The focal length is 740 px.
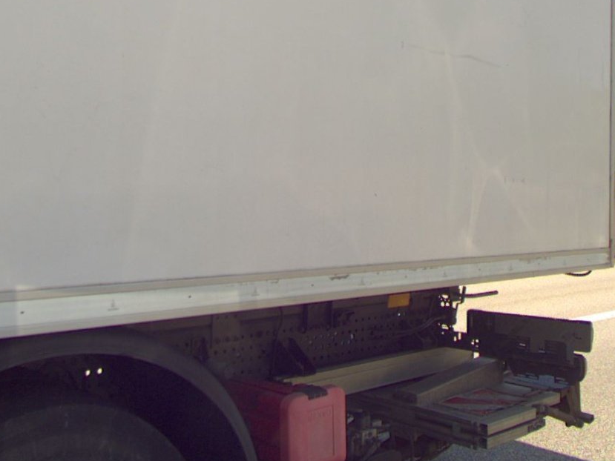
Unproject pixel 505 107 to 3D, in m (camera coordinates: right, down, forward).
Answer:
(0.81, -0.49, 3.08)

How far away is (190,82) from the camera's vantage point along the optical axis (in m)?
1.86

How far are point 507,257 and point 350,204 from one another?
3.15 ft

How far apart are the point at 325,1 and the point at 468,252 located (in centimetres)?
114

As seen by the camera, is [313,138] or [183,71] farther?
[313,138]

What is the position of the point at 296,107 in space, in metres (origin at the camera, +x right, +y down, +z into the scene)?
(-0.03, -0.34, 2.08)

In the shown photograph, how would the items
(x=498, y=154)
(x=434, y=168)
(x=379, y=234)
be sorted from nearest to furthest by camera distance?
(x=379, y=234)
(x=434, y=168)
(x=498, y=154)

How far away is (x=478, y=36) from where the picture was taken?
9.63ft

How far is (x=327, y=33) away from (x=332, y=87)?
0.65ft

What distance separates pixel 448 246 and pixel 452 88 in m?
0.58

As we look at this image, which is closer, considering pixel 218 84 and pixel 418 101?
pixel 218 84

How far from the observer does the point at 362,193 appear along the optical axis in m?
2.50

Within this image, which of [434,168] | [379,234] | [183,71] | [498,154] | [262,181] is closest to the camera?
[183,71]

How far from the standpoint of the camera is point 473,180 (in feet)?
9.69

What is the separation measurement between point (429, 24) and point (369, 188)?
68 cm

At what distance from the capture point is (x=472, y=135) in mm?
2913

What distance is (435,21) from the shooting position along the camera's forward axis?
8.97 feet

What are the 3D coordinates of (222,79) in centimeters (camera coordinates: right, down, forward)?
(-24, -41, 205)

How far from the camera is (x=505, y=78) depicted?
309 centimetres

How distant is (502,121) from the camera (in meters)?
3.09

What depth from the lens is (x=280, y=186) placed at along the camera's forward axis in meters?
2.07

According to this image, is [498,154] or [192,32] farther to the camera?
[498,154]

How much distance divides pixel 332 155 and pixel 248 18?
18.2 inches
